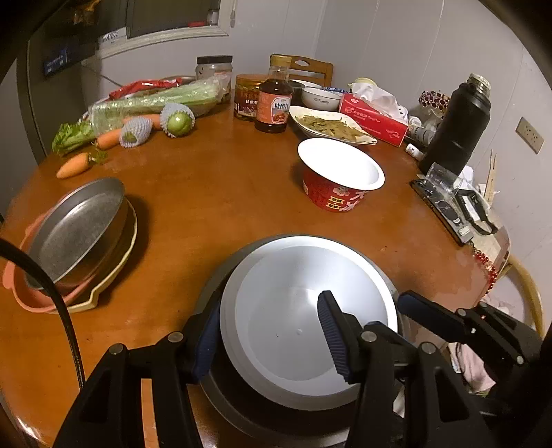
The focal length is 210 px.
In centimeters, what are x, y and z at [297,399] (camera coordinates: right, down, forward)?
(1.1, 7.6, 8.1)

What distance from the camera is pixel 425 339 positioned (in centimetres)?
15.6

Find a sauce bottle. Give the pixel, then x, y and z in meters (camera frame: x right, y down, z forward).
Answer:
(274, 100), at (0.000, -0.236, 0.300)

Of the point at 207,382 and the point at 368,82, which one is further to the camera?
the point at 368,82

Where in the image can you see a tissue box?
(373, 115)

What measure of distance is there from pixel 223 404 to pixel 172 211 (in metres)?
0.191

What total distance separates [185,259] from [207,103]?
342mm

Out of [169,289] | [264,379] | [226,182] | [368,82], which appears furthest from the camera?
[368,82]

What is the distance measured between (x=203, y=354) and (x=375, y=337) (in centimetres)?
7.1

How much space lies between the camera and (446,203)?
301 mm

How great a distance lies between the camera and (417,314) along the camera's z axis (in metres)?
0.111

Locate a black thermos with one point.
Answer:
(455, 124)

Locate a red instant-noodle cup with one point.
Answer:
(340,179)

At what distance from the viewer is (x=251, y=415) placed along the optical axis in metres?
0.081

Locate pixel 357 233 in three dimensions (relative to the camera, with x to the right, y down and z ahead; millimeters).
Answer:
(95, -9, 229)

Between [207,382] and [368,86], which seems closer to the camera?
[207,382]

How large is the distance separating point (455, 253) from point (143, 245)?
1.366 ft

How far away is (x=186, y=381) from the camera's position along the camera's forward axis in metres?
0.063

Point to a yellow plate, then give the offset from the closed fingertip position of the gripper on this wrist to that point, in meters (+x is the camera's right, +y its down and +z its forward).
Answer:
[114,272], offset (-0.124, -0.010, -0.001)

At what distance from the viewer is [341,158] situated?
25.8 centimetres

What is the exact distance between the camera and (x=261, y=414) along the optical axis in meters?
0.082

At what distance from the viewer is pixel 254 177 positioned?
26.3 centimetres

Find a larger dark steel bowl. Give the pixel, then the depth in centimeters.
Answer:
[238, 410], 8.2 centimeters
